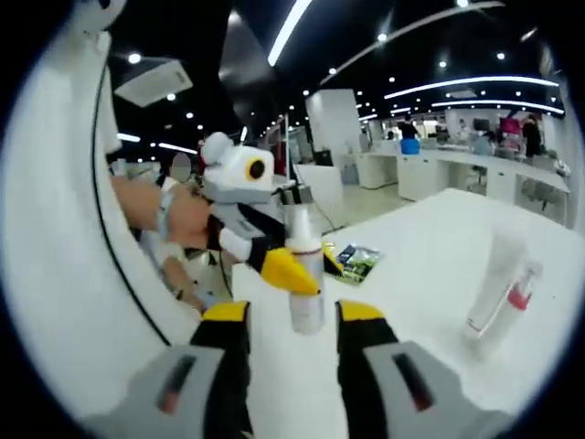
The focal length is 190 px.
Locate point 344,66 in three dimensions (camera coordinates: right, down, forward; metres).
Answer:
(1.020, -3.082, 2.890)

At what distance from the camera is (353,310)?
91 millimetres

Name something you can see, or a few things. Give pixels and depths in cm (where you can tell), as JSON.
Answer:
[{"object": "white tube", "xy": [494, 279]}, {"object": "green packet", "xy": [352, 261], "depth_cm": 47.4}]

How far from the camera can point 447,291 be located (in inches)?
10.93

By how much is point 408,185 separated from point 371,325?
3.10 meters

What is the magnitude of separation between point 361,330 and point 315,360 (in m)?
0.24

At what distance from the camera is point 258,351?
27.2 centimetres

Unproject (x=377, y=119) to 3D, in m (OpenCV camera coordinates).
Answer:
(2.497, -2.964, 4.821)

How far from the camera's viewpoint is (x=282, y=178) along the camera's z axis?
2.305 ft

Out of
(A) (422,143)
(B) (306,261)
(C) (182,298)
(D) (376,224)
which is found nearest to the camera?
(B) (306,261)

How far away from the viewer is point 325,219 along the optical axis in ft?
7.39

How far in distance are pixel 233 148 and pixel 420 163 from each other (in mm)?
2843

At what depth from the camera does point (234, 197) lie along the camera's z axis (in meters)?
0.20

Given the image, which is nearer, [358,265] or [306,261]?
[306,261]

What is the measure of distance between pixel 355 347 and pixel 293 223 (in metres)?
0.11

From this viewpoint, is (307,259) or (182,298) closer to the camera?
(307,259)

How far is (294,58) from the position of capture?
2.62 metres

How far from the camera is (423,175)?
2225 millimetres
